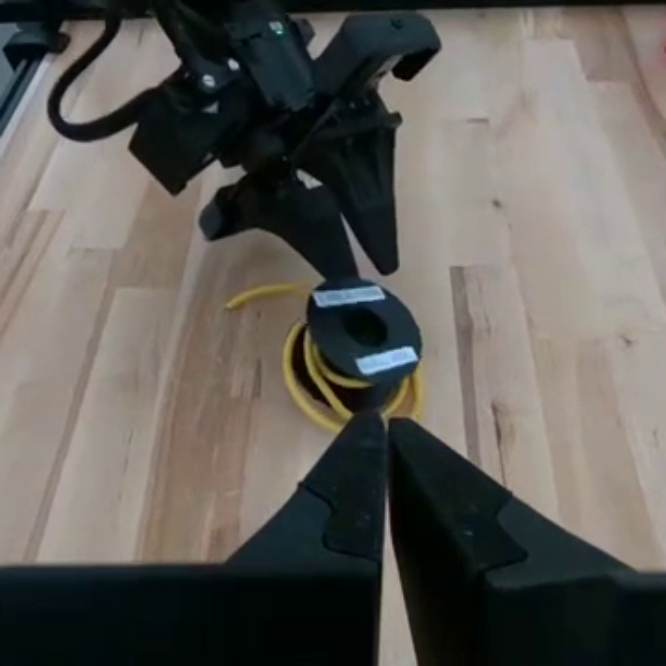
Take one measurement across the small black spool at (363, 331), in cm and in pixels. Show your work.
Physical size: about 6.7 cm
Endpoints: (342, 402), (377, 285)
Apparent size = sqrt((377 - 342)^2 + (402 - 285)^2) = 122 px
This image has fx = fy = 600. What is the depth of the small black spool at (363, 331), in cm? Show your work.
Distance from the camera = focal length * physical size / apparent size = 600 * 6.7 / 122 = 33.0 cm
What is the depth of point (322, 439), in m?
0.333
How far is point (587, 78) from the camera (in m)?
0.505
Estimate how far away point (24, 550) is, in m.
0.307
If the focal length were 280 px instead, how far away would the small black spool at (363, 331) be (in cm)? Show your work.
Distance from the camera = focal length * physical size / apparent size = 280 * 6.7 / 122 = 15.4 cm
